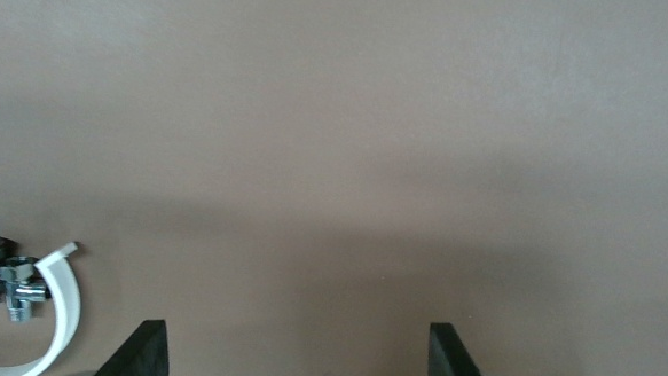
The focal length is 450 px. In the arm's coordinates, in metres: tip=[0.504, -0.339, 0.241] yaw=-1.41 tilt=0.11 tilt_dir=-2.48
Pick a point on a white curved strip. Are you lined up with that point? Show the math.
White curved strip: pixel (68, 310)
Where the gripper would land: (300, 200)
Offset right in the image ≈ -0.212 m
Offset up in the image ≈ -0.092 m
Image right, in the arm's axes = (cos(yaw), sin(yaw)) = (cos(-1.41), sin(-1.41)) = (0.160, -0.987)
Image up, in the arm's axes = (-sin(yaw), cos(yaw)) = (0.987, 0.160)
Move = offset right × image right + offset up × image up = -0.212 × (0.160, -0.987) + (-0.092) × (0.987, 0.160) = (-0.125, 0.195) m
Goal = tip + move = (0.504, -0.339) + (-0.125, 0.195) = (0.379, -0.144) m
Distance to move = √((-0.125)² + 0.195²) = 0.232 m
Lined up (within 0.02 m)? 0.232 ≥ 0.02, so no
